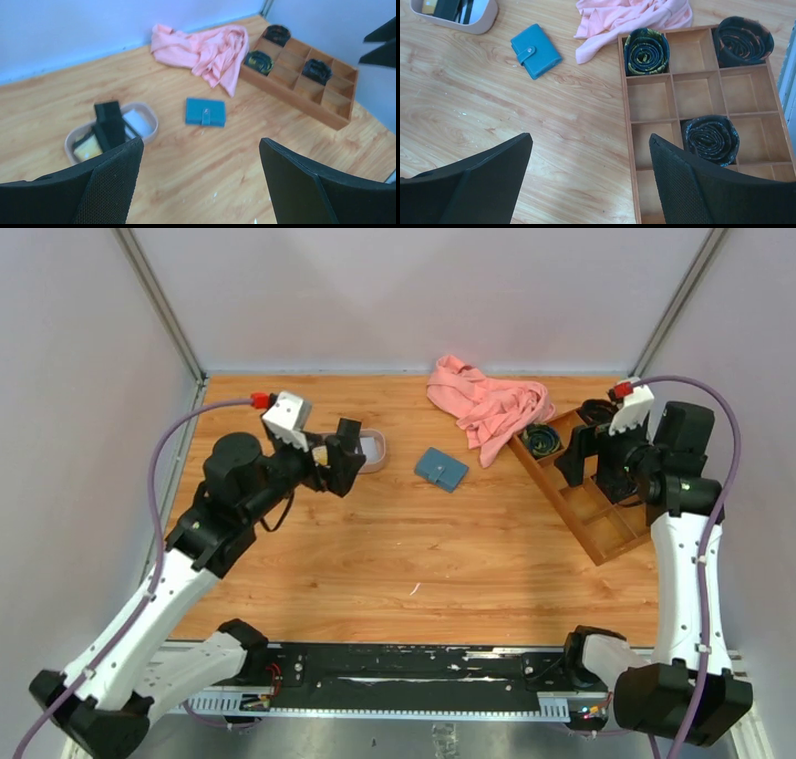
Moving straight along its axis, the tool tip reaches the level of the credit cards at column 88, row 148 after 130 millimetres.
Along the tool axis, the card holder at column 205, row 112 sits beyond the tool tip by 259 millimetres.
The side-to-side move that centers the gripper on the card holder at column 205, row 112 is 6 millimetres to the right.
